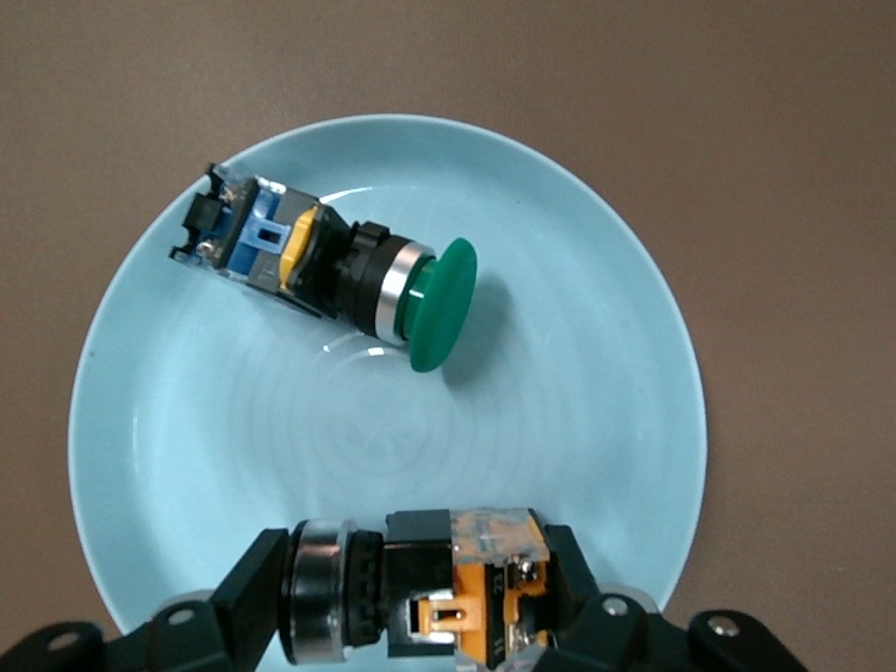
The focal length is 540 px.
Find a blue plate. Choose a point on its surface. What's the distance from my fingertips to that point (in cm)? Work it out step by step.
Where the fingertips would meet: pixel (418, 547), depth ≈ 16.4 cm
Blue plate: pixel (234, 413), depth ≈ 17.7 cm
Forward = object depth - fingertip depth = 17.7 - 16.4 = 1.3 cm
Right of the fingertips ≈ -6.1 cm
Down from the fingertips ≈ -3.9 cm
Straight-line distance = √(forward² + right² + down²) = √(1.3² + (-6.1)² + (-3.9)²) = 7.4 cm
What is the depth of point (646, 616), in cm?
10.8
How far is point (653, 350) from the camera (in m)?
0.154
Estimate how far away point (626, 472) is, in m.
0.156
